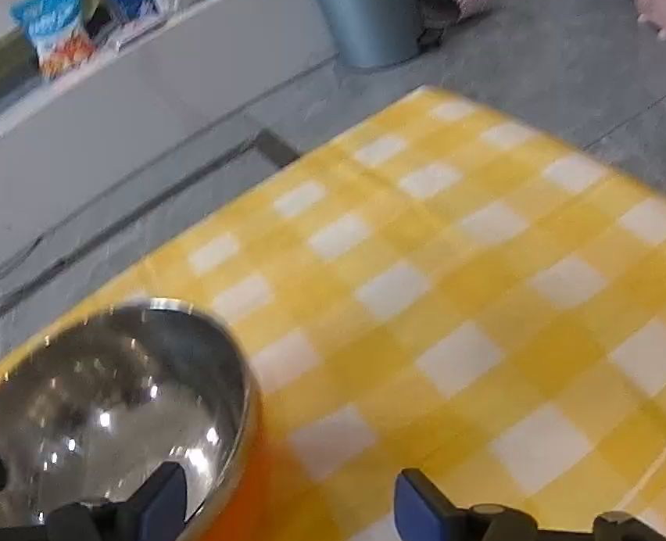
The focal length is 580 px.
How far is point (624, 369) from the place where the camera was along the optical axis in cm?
20.7

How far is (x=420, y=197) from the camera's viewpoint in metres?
0.323

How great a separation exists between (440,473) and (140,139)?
54.39 inches

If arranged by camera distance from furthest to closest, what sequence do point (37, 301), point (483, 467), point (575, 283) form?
point (37, 301) > point (575, 283) > point (483, 467)

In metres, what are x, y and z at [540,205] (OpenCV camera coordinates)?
(0.107, -0.035, 0.288)

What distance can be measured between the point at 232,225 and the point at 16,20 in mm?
1404

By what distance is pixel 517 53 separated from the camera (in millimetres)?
1274

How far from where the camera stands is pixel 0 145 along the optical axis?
1.246 m

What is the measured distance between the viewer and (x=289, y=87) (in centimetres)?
150.4

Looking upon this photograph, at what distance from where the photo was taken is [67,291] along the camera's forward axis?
1181 mm

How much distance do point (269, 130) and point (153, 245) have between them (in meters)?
0.403

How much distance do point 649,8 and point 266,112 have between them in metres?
0.996

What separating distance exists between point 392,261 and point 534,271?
0.236 feet

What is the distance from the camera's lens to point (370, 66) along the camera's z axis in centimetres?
142.3

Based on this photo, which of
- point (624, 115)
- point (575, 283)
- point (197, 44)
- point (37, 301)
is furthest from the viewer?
point (197, 44)

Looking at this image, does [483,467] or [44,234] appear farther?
[44,234]

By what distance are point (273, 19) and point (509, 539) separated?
1510 mm

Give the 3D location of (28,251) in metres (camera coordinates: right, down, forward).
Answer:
(-0.787, -0.067, 1.382)

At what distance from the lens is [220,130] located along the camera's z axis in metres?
1.450

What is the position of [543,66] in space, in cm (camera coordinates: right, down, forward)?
(47.2, -46.5, 120.0)

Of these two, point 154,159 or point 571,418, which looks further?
point 154,159

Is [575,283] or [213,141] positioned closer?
[575,283]

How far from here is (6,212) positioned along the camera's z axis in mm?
1324
